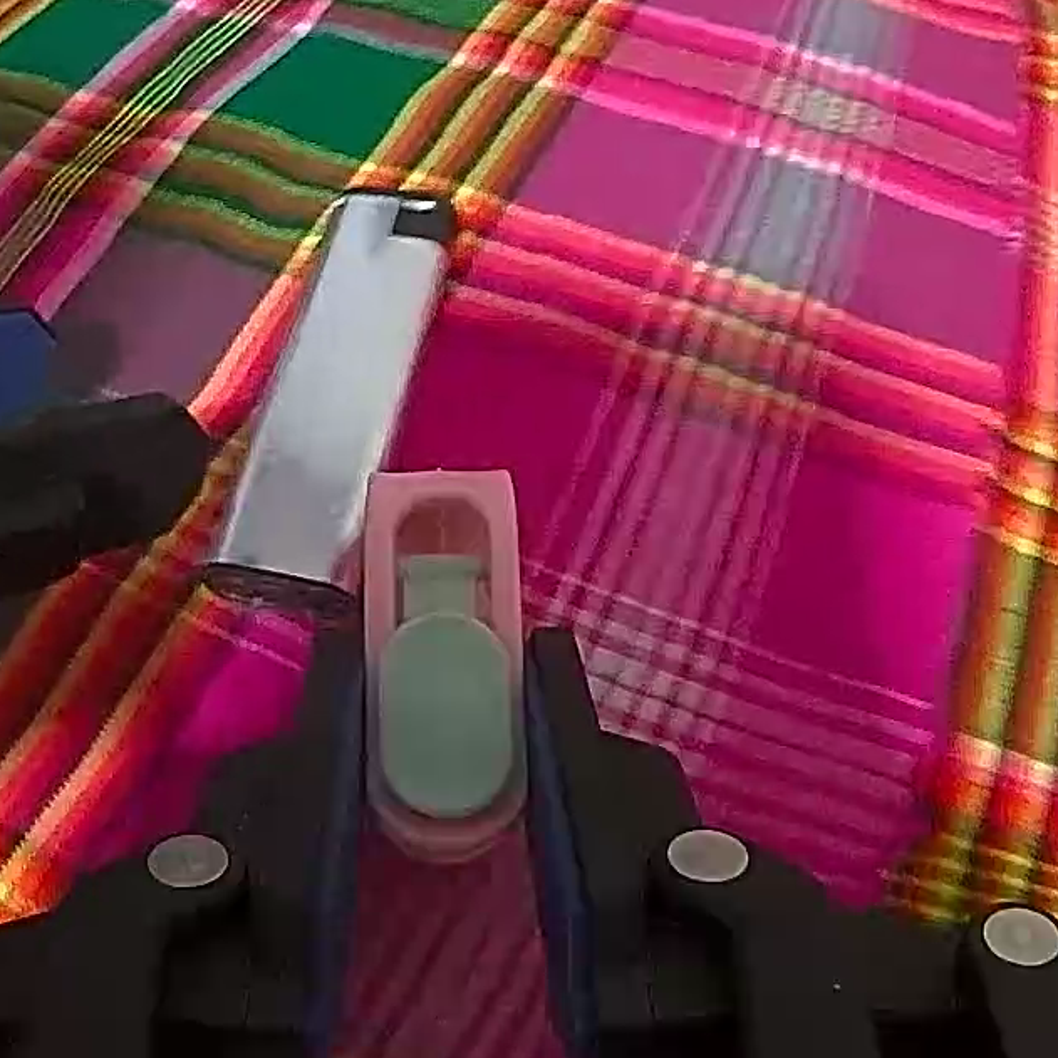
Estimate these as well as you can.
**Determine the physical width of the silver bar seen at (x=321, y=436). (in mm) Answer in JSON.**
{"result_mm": 20}

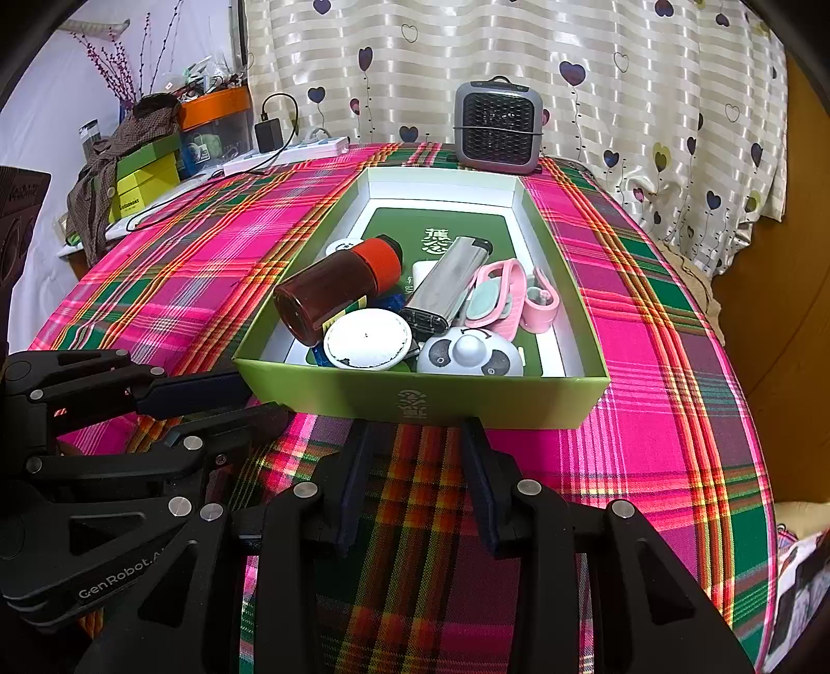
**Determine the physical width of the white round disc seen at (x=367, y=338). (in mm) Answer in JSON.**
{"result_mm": 34}

